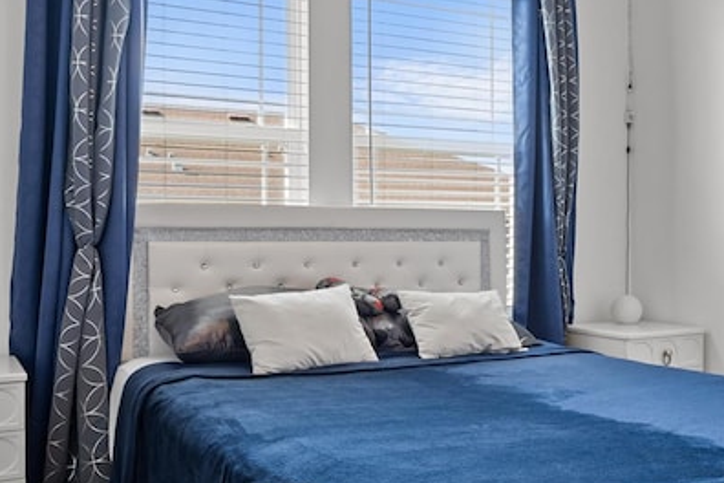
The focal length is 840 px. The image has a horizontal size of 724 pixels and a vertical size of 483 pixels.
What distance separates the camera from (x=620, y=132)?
434 centimetres

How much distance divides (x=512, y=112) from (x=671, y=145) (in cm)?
81

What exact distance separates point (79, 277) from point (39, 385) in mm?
418

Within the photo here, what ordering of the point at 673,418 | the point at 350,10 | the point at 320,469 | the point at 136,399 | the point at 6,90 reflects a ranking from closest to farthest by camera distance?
the point at 320,469
the point at 673,418
the point at 136,399
the point at 6,90
the point at 350,10

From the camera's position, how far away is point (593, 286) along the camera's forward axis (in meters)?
4.27

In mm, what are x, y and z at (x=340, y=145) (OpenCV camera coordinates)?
(-89, -417, 3694)

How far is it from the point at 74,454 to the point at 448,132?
2139 millimetres

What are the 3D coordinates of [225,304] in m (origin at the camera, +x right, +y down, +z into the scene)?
(-0.49, 0.23, 3.05)

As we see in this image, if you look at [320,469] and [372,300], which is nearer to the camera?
[320,469]

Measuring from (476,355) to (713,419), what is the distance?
1.24 meters

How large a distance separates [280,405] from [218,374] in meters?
0.54

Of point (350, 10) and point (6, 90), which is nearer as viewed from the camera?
point (6, 90)

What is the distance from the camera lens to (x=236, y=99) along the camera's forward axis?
11.6 feet

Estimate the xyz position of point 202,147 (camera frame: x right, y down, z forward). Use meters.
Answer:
(-0.65, -0.38, 3.50)

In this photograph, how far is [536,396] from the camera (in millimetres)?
2364

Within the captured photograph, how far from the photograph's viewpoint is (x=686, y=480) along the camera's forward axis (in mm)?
1484

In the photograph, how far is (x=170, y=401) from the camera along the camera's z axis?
239 cm

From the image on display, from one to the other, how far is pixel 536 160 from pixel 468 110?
402mm

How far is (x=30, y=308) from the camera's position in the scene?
3.11 meters

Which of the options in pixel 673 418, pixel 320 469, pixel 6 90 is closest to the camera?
pixel 320 469

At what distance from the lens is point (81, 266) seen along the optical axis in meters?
3.07

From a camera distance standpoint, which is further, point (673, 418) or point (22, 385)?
point (22, 385)

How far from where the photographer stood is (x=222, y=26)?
353cm
